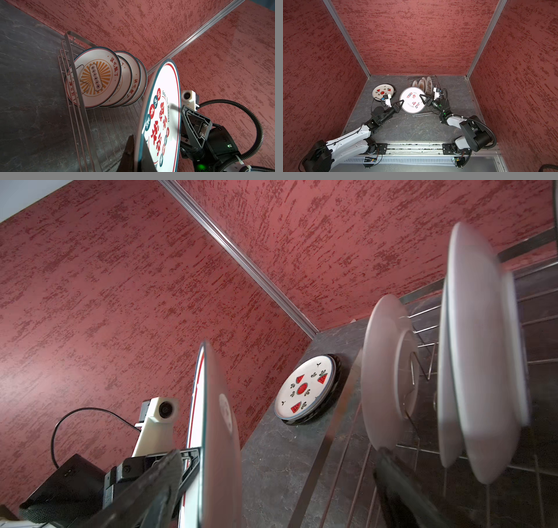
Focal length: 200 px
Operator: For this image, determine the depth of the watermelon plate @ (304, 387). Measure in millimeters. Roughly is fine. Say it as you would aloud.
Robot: five hundred fifty-one millimetres
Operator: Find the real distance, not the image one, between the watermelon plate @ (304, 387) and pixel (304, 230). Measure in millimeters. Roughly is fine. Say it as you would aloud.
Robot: four hundred five millimetres
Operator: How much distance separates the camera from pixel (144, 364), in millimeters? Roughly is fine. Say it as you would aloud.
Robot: six hundred forty-four millimetres
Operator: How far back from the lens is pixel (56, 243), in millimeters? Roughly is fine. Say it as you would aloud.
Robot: five hundred eighty-nine millimetres
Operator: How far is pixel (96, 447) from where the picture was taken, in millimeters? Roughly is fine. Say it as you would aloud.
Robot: five hundred seventy-eight millimetres
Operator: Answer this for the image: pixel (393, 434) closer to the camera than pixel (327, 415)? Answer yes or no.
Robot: yes
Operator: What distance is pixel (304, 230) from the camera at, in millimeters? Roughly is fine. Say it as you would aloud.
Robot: five hundred thirty-six millimetres
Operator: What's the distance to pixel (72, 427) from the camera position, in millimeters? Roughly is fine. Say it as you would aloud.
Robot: five hundred sixty-three millimetres
